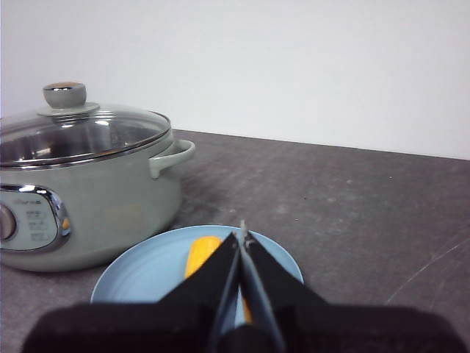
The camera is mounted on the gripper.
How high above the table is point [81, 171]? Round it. Relative to the table, the height of point [81, 171] is 0.13 metres.
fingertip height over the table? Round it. The tool tip's height over the table is 0.17 metres.
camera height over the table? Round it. The camera is 0.25 metres above the table.
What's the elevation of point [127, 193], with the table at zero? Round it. Measured up from the table, point [127, 193] is at 0.09 metres.
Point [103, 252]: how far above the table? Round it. Measured up from the table, point [103, 252] is at 0.03 metres.
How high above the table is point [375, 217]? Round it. Measured up from the table, point [375, 217] is at 0.00 metres.
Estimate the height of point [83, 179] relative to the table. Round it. Point [83, 179] is 0.12 metres above the table.
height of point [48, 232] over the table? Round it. Relative to the table, the height of point [48, 232] is 0.07 metres.
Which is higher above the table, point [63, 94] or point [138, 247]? Of point [63, 94] and point [138, 247], point [63, 94] is higher.
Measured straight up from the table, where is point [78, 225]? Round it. Point [78, 225] is 0.07 metres above the table.
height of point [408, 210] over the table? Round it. Relative to the table, the height of point [408, 210] is 0.00 metres.
